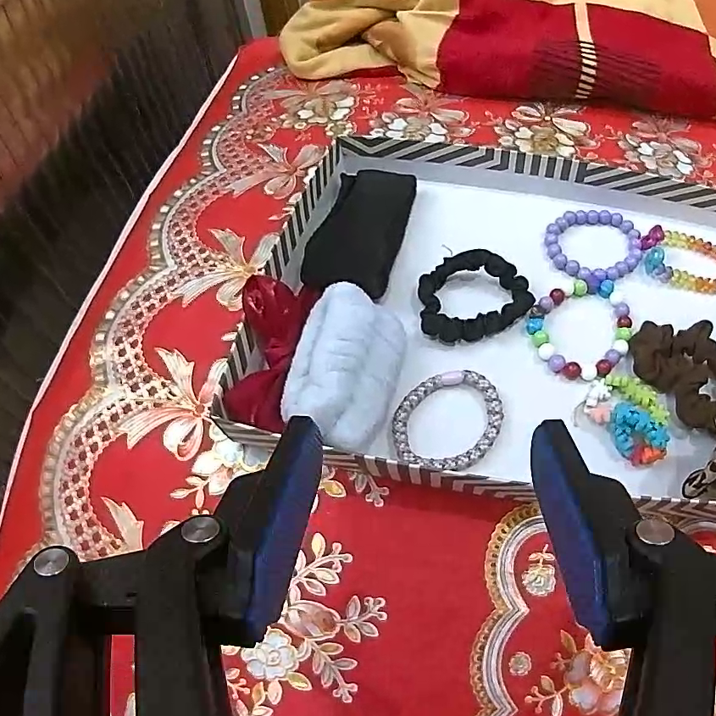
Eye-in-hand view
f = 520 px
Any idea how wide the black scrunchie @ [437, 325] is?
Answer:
My estimate is 6.6 centimetres.
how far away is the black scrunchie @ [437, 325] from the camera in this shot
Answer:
About 29.6 centimetres from the camera.
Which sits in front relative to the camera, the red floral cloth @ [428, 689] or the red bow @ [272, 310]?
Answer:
The red floral cloth, it seems.
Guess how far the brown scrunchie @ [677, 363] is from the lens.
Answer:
Estimated at 27.2 centimetres.
